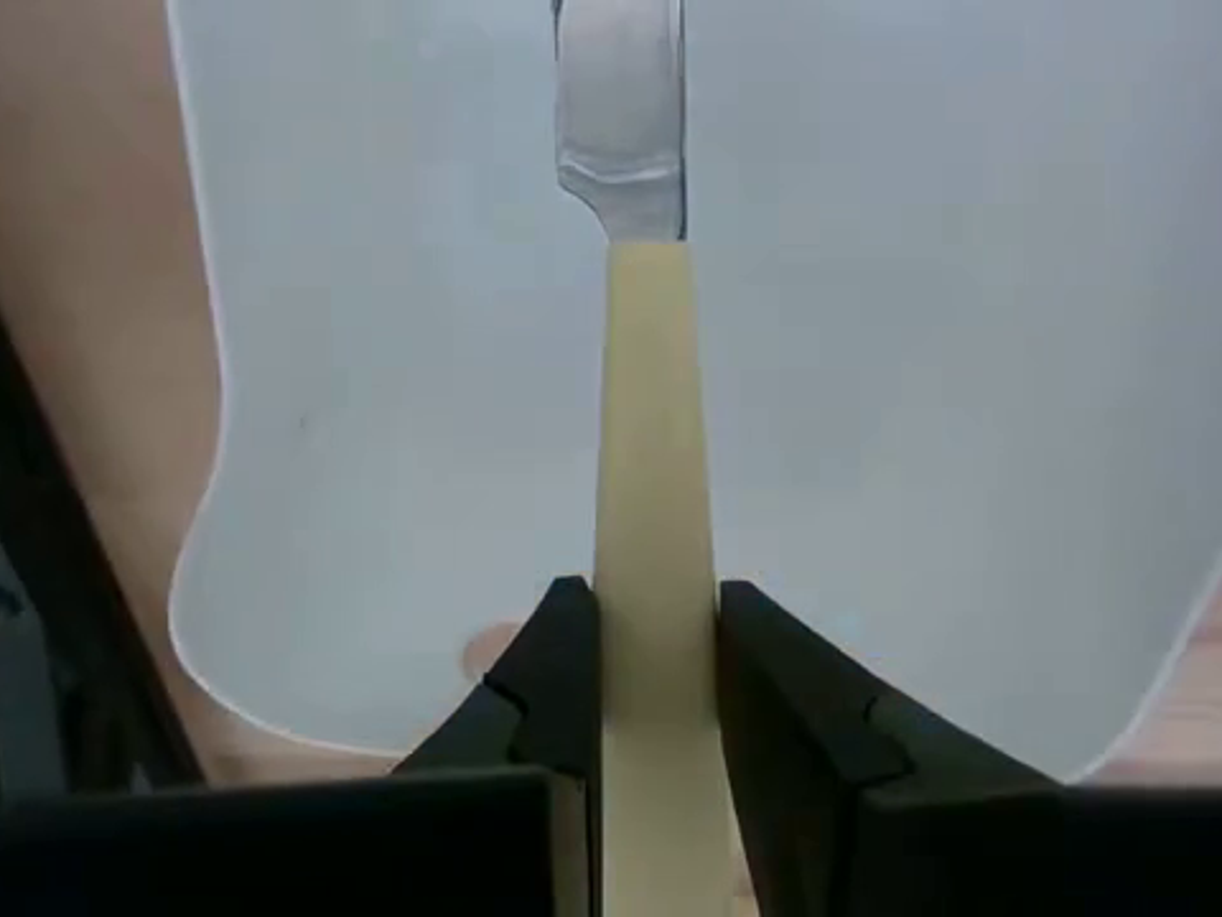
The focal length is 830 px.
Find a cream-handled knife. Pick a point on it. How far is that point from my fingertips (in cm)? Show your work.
Where the fingertips would meet: at (658, 611), depth ≈ 11.0 cm
Cream-handled knife: at (668, 874), depth ≈ 8.9 cm
Forward = object depth - fingertip depth = 8.9 - 11.0 = -2.1 cm
Right of the fingertips ≈ -0.1 cm
Down from the fingertips ≈ 2.5 cm
Distance = sqrt(forward^2 + right^2 + down^2) = sqrt((-2.1)^2 + (-0.1)^2 + 2.5^2) = 3.3 cm
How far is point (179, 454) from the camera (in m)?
0.207
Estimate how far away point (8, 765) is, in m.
0.212
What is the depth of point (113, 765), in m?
0.228
